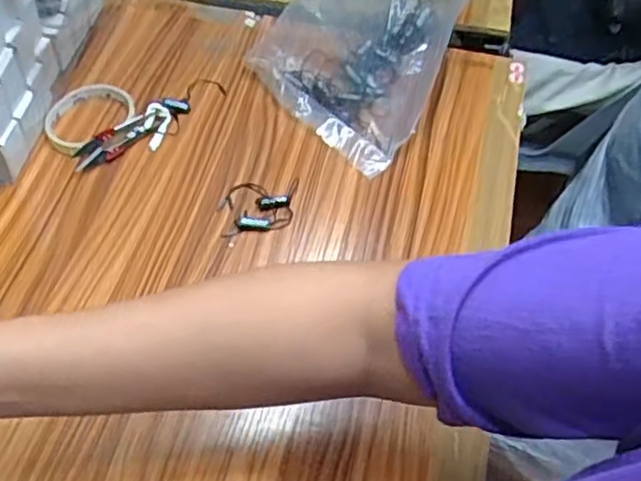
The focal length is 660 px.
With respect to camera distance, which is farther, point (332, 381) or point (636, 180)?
point (636, 180)

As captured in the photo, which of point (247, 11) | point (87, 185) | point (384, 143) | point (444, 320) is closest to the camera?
point (444, 320)

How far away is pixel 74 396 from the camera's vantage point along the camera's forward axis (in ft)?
1.05

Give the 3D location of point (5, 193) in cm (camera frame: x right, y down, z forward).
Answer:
(-28.2, -4.3, 56.5)

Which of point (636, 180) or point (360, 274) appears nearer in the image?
point (360, 274)

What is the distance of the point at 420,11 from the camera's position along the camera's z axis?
753 mm

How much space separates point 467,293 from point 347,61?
43.0 centimetres

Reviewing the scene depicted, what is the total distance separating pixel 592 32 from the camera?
3.806ft

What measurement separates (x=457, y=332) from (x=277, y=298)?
9.0cm

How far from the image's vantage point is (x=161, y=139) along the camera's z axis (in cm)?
61.6

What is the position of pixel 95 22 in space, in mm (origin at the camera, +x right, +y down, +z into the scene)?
(-250, -241, 719)

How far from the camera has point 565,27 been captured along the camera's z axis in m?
1.16

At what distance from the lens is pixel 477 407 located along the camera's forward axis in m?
0.31

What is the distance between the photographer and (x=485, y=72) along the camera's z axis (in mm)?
721

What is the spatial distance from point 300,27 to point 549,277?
476 millimetres

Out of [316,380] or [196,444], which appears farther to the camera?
[196,444]

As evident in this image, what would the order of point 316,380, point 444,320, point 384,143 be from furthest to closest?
1. point 384,143
2. point 316,380
3. point 444,320

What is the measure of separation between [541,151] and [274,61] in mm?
790

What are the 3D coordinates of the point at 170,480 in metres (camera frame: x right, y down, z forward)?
(-0.100, 0.160, 0.425)

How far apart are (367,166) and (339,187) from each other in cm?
3.5

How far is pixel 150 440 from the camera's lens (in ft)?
1.43

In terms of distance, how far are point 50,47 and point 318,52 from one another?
0.868ft

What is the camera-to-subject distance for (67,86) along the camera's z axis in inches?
26.51
